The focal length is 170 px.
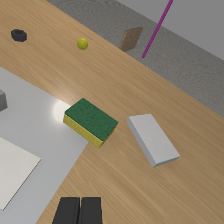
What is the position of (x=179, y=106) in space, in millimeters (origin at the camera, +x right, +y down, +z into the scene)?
(216, -17, 556)

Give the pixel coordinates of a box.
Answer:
[152, 140]

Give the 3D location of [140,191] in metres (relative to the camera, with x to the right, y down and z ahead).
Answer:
(0.052, 0.149, 0.320)

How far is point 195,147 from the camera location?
45.1 cm

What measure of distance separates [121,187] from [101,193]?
0.127 ft

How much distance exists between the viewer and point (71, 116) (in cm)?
33.8

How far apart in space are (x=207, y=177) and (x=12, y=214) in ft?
1.281

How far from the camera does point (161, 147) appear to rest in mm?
383

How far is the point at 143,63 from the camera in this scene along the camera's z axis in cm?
251.9

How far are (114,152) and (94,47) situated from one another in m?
0.442

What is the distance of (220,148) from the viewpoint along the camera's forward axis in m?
0.482

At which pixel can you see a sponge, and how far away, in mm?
[89,122], 343 mm

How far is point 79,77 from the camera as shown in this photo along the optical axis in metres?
0.491

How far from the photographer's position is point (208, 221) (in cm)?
32.6

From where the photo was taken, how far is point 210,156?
44.7 centimetres

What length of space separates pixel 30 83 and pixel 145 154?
1.062ft
